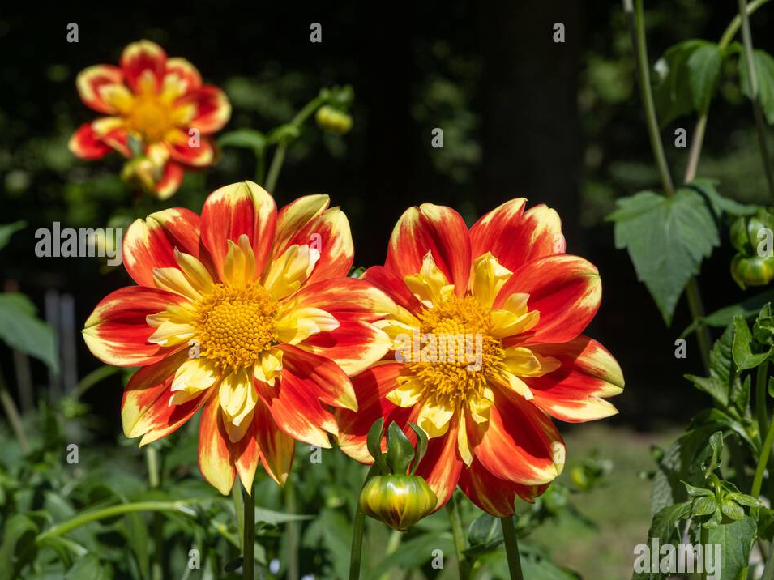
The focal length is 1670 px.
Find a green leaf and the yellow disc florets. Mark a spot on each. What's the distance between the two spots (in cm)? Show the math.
Green leaf: at (665, 240), depth ≈ 71.8 cm
Yellow disc florets: at (455, 349), depth ≈ 57.2 cm
Offset across the image ≈ 10.5 cm
Depth offset = 71.8 - 57.2 = 14.6 cm
Distance = √(offset across the image² + depth offset²) = √(10.5² + 14.6²) = 18.0 cm
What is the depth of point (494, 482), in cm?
56.5
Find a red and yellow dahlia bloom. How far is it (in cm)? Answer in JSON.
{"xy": [485, 351], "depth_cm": 57.1}
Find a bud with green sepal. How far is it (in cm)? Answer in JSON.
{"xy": [396, 479], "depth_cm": 53.6}
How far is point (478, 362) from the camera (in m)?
0.564
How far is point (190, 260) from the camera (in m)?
0.580
